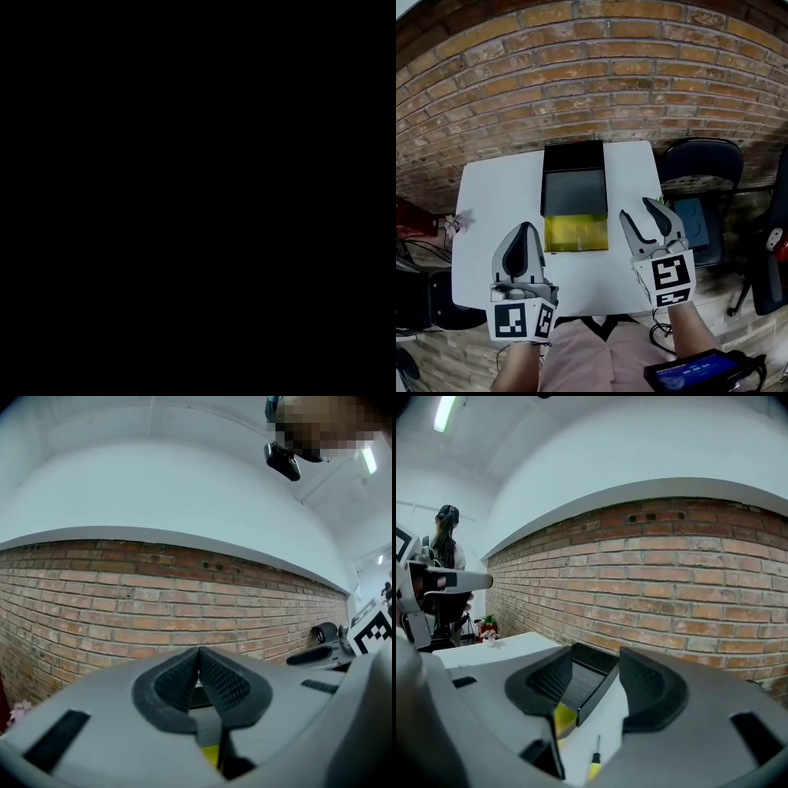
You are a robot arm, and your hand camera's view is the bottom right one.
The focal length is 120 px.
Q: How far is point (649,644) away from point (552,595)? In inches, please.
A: 20.6
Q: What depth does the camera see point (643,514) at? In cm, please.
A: 38.2
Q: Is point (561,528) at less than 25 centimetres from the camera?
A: No
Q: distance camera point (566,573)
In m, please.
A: 0.573
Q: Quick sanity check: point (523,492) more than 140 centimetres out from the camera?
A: No
